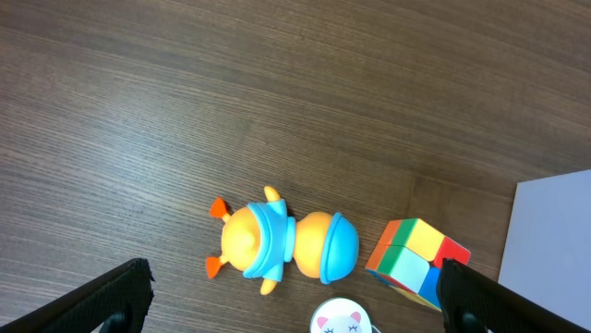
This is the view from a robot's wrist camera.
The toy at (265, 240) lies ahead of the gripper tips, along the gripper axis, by 10 centimetres.
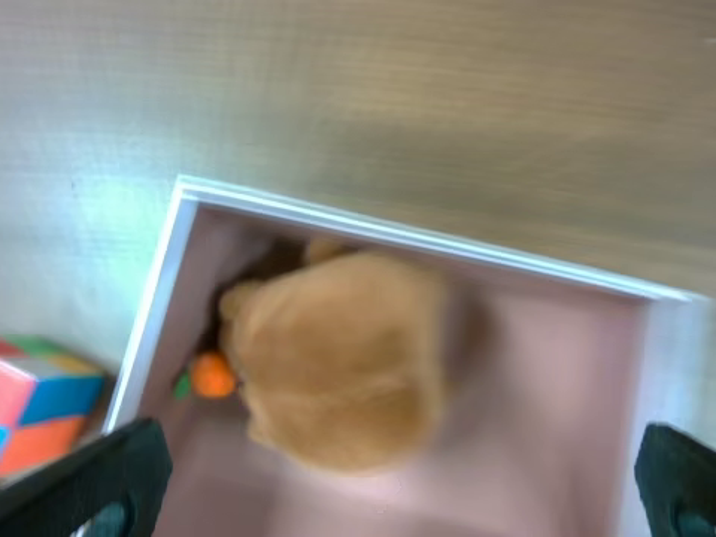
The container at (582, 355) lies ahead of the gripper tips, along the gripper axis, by 14 centimetres.
